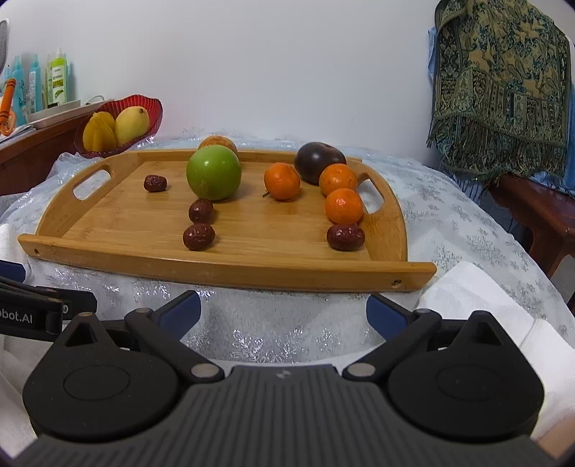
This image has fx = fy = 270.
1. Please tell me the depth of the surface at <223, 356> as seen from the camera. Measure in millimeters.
146 mm
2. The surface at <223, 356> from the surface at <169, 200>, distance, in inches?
7.5 in
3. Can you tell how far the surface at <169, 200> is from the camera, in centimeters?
27.3 cm
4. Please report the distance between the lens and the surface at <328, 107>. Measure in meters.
0.656 m
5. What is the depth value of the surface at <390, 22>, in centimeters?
51.2 cm
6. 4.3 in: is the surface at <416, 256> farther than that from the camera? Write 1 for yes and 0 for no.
1
